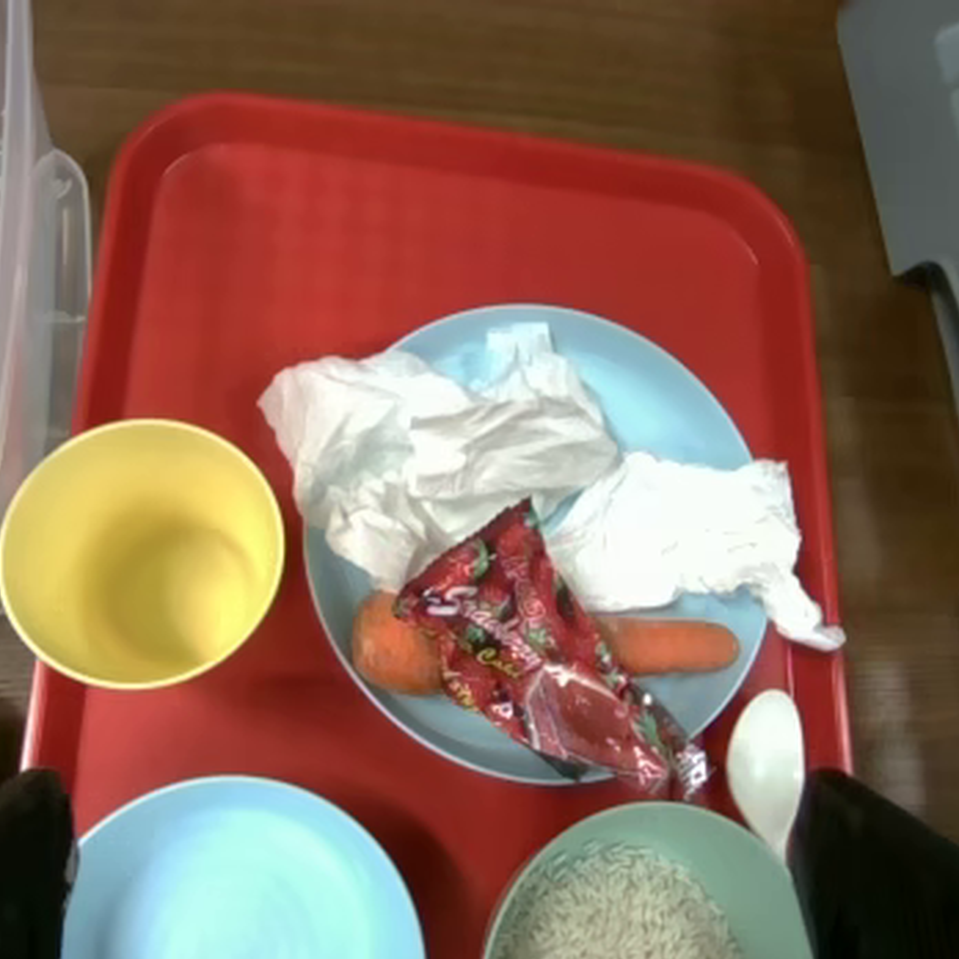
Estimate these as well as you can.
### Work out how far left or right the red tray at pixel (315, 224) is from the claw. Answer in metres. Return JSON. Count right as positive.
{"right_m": -0.054}

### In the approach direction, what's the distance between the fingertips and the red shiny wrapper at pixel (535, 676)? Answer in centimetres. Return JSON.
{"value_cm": 17.7}

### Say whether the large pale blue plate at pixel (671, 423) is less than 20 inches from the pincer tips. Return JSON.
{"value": true}

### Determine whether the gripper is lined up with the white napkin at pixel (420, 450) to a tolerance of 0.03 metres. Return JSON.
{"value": false}

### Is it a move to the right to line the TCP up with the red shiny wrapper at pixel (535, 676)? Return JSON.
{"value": true}

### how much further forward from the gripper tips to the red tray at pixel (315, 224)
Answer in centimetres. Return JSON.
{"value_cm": 31.7}

